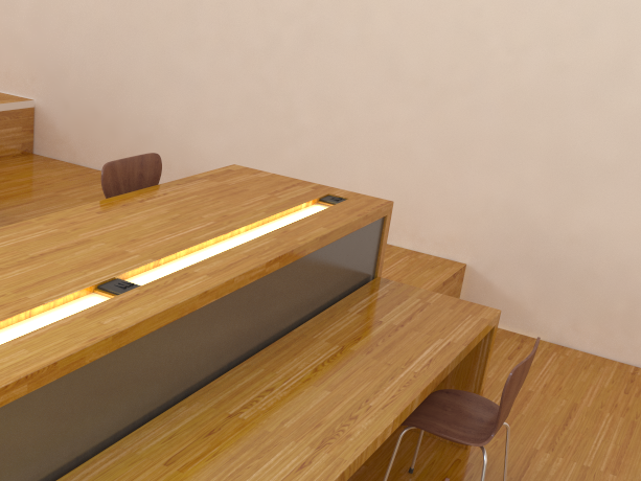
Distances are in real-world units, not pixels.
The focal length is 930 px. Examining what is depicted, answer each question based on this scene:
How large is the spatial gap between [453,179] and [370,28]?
3.09 ft

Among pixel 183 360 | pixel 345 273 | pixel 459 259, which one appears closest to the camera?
pixel 183 360

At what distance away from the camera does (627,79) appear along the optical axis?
4722 millimetres

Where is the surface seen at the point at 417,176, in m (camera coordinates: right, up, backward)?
(0.54, 0.36, -5.27)

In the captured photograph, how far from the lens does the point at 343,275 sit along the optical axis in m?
3.55

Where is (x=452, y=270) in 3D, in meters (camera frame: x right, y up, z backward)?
(0.71, -0.16, -5.09)

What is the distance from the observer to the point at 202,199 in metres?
3.47

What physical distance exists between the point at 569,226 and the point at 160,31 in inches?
107

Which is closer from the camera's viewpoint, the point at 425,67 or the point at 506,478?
the point at 506,478

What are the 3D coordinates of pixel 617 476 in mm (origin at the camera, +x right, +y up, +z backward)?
(1189, -949, -3784)

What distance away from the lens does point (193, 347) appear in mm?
2589

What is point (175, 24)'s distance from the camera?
5730mm

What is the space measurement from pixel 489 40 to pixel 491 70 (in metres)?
0.15

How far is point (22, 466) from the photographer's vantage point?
199 cm

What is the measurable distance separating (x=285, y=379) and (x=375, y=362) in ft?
1.18

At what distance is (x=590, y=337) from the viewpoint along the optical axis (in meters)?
5.05

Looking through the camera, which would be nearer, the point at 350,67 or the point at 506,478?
the point at 506,478

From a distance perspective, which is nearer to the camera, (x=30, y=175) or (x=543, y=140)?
(x=543, y=140)

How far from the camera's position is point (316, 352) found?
9.92ft

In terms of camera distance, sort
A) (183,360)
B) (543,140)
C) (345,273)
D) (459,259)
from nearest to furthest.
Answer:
(183,360) → (345,273) → (543,140) → (459,259)

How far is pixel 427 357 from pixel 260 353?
57cm

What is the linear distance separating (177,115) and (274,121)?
69 centimetres

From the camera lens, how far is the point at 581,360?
4.95m
